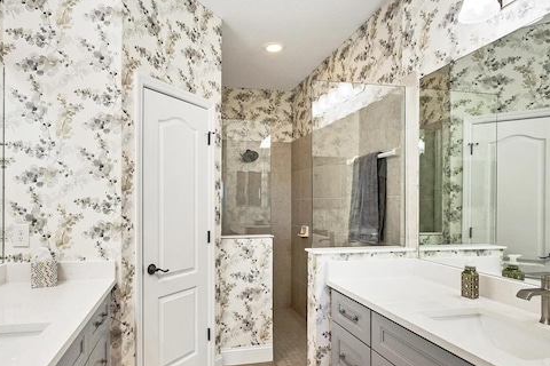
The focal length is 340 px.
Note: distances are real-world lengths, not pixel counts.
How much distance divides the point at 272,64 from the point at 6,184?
108 inches

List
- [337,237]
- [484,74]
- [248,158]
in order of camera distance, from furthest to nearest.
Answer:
1. [248,158]
2. [337,237]
3. [484,74]

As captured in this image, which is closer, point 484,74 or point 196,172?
point 484,74

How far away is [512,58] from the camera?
5.16 feet

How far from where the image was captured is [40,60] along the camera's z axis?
178 cm

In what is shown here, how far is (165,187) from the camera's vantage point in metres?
2.19

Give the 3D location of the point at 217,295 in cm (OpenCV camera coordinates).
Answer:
(-47, 91, 265)

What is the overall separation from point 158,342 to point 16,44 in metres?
1.95

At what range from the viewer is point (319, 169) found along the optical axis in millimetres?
2556

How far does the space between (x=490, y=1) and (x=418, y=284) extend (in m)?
1.37

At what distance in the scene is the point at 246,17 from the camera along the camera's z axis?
8.97 ft

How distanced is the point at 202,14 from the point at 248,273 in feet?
6.90

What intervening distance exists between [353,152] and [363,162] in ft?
0.32

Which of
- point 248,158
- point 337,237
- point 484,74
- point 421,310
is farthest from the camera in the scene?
point 248,158

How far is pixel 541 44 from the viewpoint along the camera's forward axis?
1.47 metres

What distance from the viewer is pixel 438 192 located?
198 cm

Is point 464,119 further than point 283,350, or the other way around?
point 283,350

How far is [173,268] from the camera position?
2226 millimetres

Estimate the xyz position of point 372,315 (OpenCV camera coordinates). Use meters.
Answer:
(0.44, 0.60, 1.55)

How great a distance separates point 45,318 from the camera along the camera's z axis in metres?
1.15

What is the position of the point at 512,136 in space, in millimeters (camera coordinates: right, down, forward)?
(994, -191, 1554)

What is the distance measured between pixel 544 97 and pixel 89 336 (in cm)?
206

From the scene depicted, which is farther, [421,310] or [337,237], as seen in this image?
[337,237]
